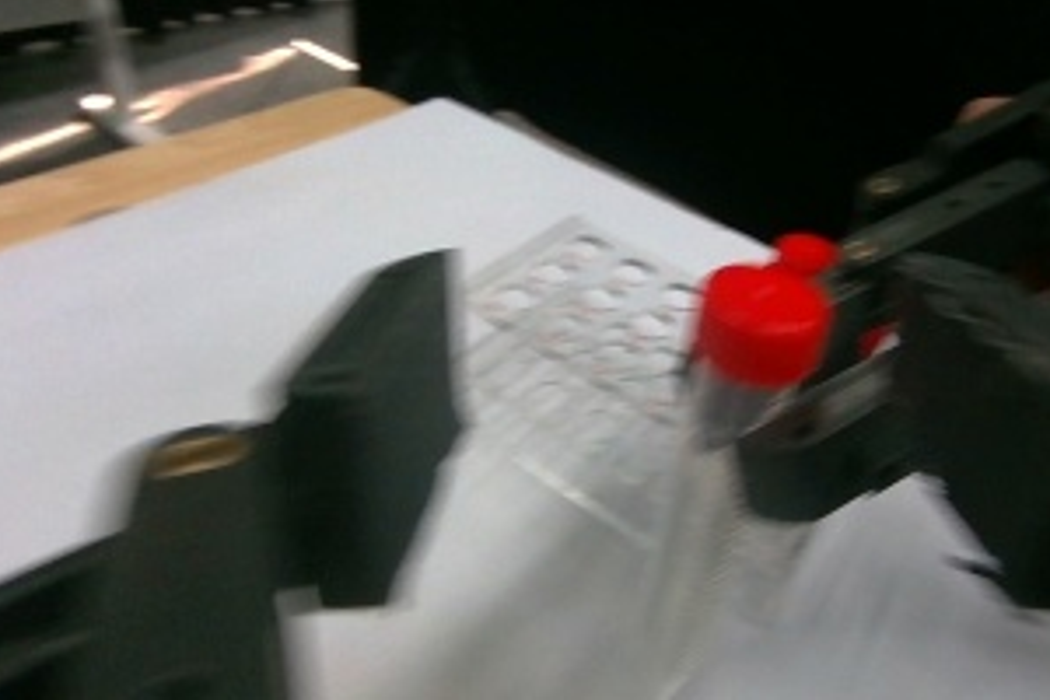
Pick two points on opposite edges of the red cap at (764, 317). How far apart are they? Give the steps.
Real size ≈ 2.2 cm
Opposite edges: (705, 307), (829, 330)
Apparent size = √((829 - 705)² + (330 - 307)²) = 126 px
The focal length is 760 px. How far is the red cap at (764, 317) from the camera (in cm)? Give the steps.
Distance from the camera = focal length × real size / apparent size = 760 × 2.2 / 126 = 13.3 cm
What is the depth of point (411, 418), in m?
0.083
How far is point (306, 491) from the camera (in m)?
0.075
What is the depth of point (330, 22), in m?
2.331
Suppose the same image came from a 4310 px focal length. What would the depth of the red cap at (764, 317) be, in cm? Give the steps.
Distance from the camera = focal length × real size / apparent size = 4310 × 2.2 / 126 = 75.3 cm
